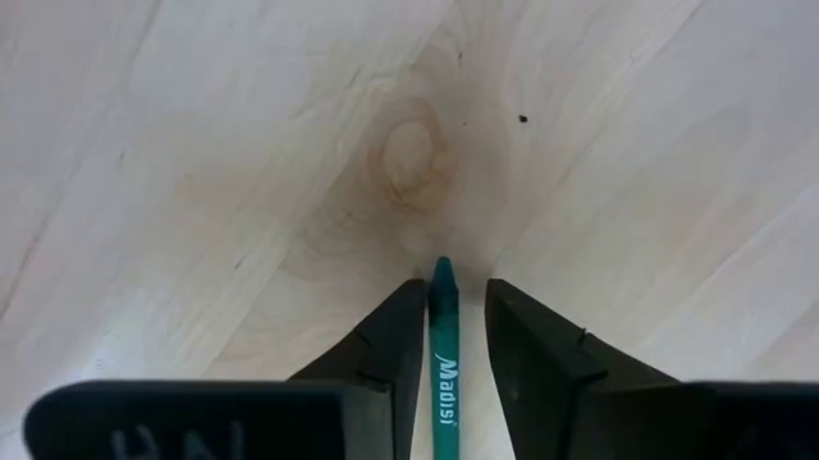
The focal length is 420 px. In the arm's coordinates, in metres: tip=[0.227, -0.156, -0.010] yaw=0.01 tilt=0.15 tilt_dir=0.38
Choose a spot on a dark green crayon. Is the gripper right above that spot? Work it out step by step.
Dark green crayon: at (445, 345)
Spot straight below the gripper: (451, 306)
Offset right in the image ≈ -0.002 m
Offset up in the image ≈ -0.011 m
Image right, in the arm's axes = (cos(yaw), sin(yaw)) = (cos(0.01), sin(0.01)) = (1.000, 0.010)
Image up, in the arm's axes = (-sin(yaw), cos(yaw)) = (-0.010, 1.000)
Move = offset right × image right + offset up × image up = -0.002 × (1.000, 0.010) + (-0.011) × (-0.010, 1.000) = (-0.002, -0.011) m
Target = tip + move = (0.227, -0.156) + (-0.002, -0.011) = (0.225, -0.167) m
Length of the move = √((-0.002)² + (-0.011)²) = 0.011 m
Lined up (within 0.02 m)? 0.011 < 0.02, so yes
